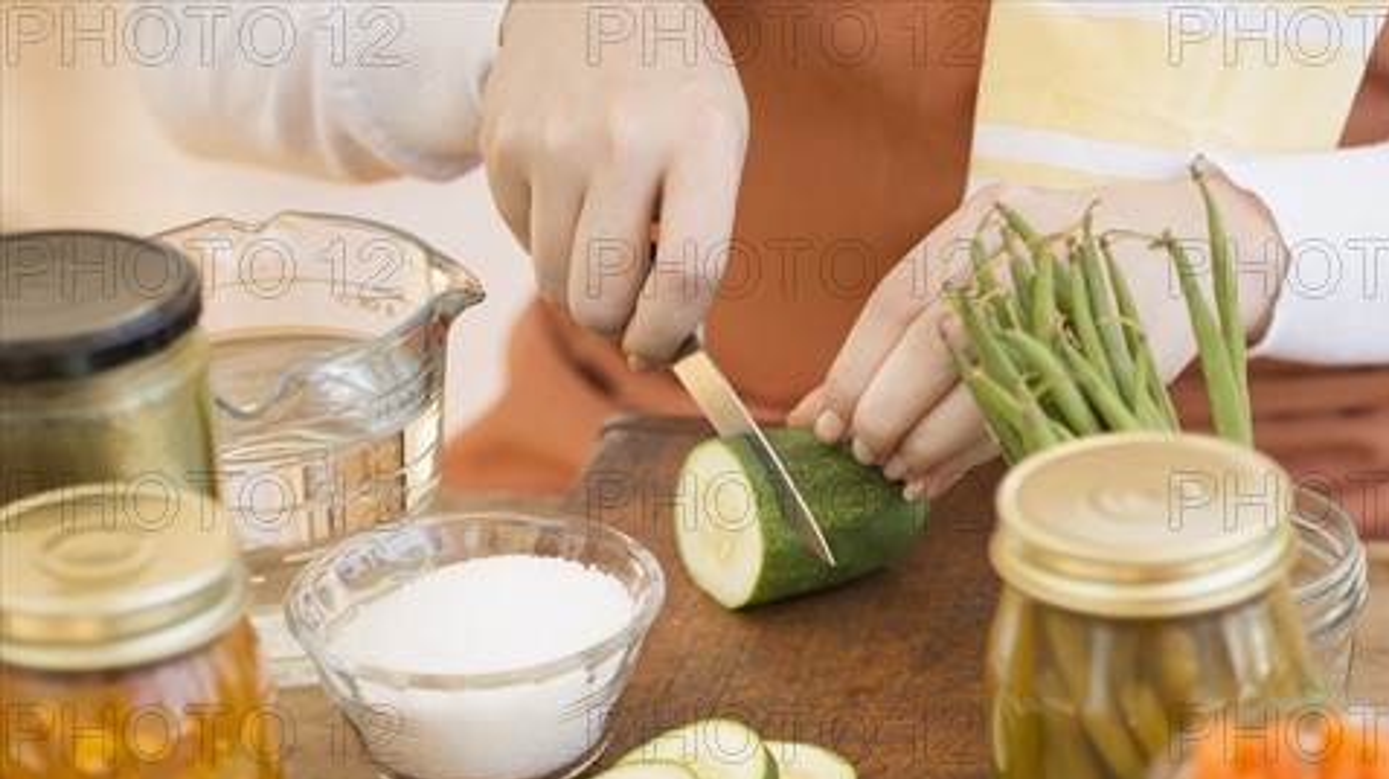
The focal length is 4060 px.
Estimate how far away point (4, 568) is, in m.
1.001
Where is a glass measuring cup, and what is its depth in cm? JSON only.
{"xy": [324, 388], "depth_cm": 120.7}
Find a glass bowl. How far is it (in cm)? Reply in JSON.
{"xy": [472, 704], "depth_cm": 112.0}
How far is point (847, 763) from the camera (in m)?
1.137
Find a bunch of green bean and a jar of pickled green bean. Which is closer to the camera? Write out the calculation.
Bunch of green bean: pixel (1088, 335), depth: about 112.3 cm
Jar of pickled green bean: pixel (1123, 672), depth: about 100.9 cm
Compare the depths: 100.9 < 112.3
Answer: jar of pickled green bean
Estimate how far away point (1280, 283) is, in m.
1.330
